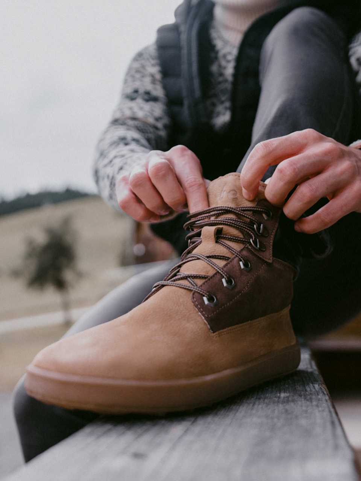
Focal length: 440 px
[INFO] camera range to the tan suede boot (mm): 432
